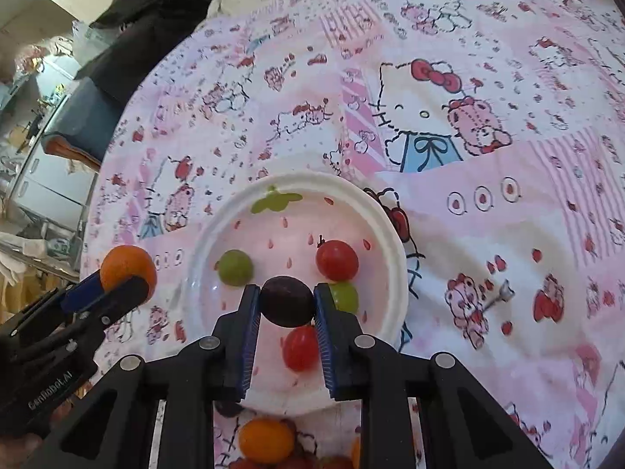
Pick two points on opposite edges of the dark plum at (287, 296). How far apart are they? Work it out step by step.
Physical size ≈ 2.4 cm
Edge pixels: (287, 276), (287, 328)
Size in the image = 328 - 276 = 52 px
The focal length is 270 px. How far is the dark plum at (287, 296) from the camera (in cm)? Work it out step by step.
Distance = focal length * physical size / size in the image = 270 * 2.4 / 52 = 12.5 cm
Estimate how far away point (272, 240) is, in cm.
24.6
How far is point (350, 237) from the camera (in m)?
0.206
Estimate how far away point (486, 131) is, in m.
0.156
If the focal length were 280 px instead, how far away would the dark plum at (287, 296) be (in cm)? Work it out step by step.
Distance = focal length * physical size / size in the image = 280 * 2.4 / 52 = 12.9 cm
